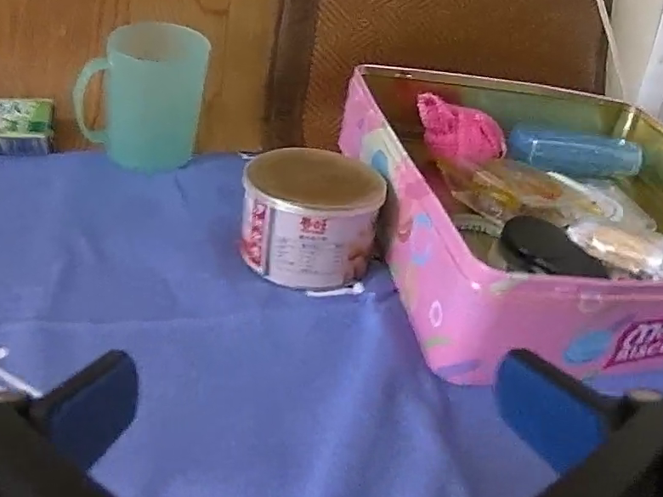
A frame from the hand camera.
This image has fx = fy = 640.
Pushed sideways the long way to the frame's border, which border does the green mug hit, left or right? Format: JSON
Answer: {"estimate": "right"}
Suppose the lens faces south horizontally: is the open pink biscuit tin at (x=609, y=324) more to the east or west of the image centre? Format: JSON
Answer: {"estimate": "west"}
